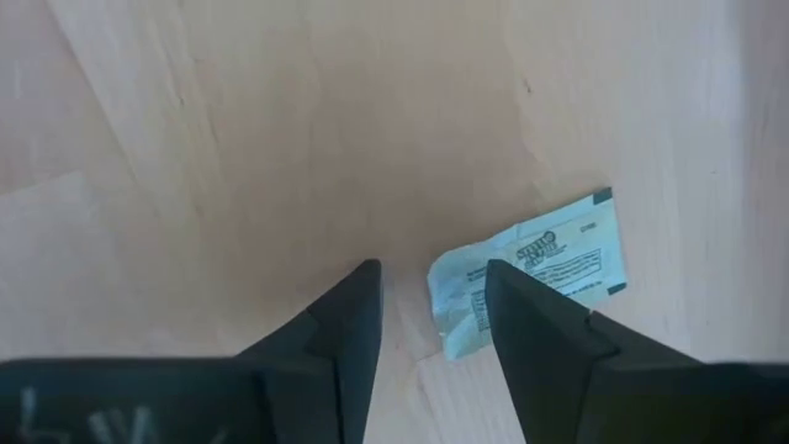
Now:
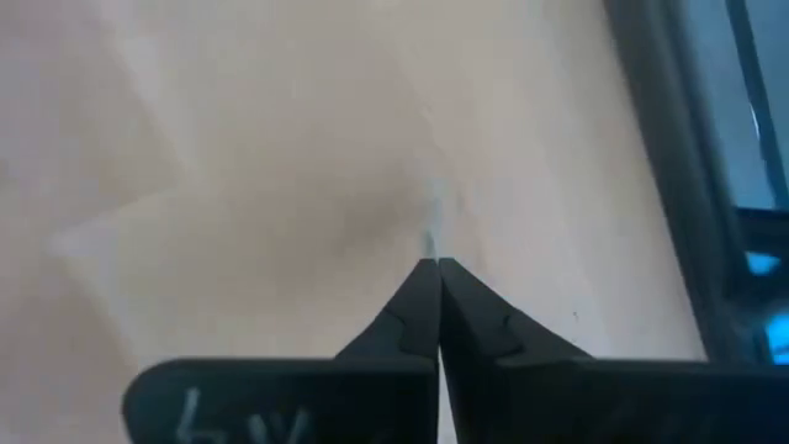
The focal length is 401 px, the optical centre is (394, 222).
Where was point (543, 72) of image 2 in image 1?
[714, 30]
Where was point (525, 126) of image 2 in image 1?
[666, 120]
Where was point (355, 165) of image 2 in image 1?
[382, 155]
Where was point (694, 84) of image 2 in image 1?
out of view
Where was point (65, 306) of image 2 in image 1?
out of view
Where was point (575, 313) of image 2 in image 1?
hidden
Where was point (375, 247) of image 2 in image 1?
[396, 294]
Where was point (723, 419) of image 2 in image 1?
on the gripper
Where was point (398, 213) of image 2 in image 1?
[442, 244]
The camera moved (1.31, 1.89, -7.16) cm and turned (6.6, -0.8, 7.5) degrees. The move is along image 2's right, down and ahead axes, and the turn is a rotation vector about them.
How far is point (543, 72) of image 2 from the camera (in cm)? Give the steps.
In image 1: (714, 30)
Lens distortion: small
With the camera's turn undone = (714, 30) rotated by (-6.6, 0.8, -7.5) degrees = (682, 44)
Disparity in x = 682 - 543 = 139 px
Pixels from centre = 682 - 394 = 288 px
Depth = (focal length × move right - pixels from centre × move ahead) / disparity = (401 × 1.31 - 288 × (-7.16)) / 139 = (525.31 - (-2062.08)) / 139 = 2587.39 / 139 = 18.6 cm
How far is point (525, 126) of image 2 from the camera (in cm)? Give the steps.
In image 1: (666, 120)
Lens distortion: small
With the camera's turn undone = (666, 120) rotated by (-6.6, 0.8, -7.5) degrees = (654, 133)
Disparity in x = 654 - 525 = 129 px
Pixels from centre = 654 - 394 = 260 px
Depth = (focal length × move right - pixels from centre × move ahead) / disparity = (401 × 1.31 - 260 × (-7.16)) / 129 = (525.31 - (-1861.6)) / 129 = 2386.91 / 129 = 18.5 cm
